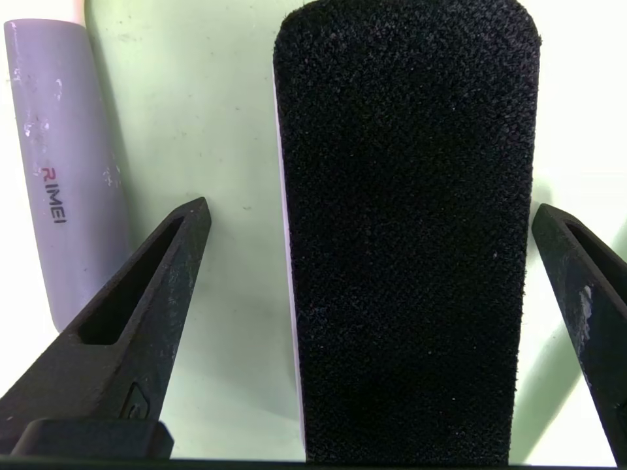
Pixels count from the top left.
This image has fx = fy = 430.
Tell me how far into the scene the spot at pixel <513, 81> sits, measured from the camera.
8.6 centimeters
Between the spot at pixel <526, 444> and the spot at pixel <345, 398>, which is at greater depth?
The spot at pixel <526, 444>
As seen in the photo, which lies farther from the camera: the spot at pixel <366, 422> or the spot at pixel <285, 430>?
The spot at pixel <285, 430>
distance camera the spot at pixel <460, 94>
8.8 centimeters
